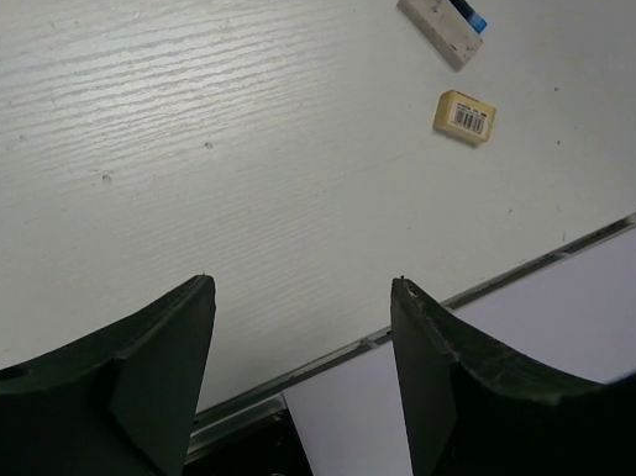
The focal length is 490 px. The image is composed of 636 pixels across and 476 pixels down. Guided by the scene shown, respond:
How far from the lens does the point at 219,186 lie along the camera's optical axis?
0.26 metres

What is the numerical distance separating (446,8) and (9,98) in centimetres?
24.0

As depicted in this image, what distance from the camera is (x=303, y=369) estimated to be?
0.28 m

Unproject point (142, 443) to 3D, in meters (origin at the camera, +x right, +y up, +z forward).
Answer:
(-0.033, -0.039, 0.092)

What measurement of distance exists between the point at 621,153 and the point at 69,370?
372mm

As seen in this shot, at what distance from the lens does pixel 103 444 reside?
7.6 centimetres

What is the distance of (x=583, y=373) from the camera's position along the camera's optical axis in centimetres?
33.2

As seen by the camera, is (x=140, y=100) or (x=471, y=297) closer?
(x=140, y=100)

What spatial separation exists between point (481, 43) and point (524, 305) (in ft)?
0.55

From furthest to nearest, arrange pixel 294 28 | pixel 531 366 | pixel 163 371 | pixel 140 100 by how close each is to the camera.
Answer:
1. pixel 294 28
2. pixel 140 100
3. pixel 163 371
4. pixel 531 366

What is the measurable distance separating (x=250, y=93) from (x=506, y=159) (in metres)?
0.17

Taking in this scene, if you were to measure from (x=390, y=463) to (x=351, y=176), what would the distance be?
0.17m

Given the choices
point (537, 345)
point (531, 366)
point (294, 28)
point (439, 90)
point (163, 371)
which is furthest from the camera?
point (537, 345)

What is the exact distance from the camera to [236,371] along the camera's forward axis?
266 millimetres

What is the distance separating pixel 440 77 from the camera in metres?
0.29

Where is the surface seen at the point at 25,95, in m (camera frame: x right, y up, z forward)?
(-0.142, 0.069, 0.232)

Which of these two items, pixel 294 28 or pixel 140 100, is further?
pixel 294 28

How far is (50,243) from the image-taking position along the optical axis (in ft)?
0.78

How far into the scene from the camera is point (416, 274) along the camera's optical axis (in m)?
0.29

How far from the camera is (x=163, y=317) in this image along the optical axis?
0.352ft

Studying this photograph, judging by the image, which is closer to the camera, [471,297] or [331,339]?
[331,339]

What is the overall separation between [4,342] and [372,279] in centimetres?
19.4

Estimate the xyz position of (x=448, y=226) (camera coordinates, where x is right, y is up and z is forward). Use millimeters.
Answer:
(81, 7, 300)
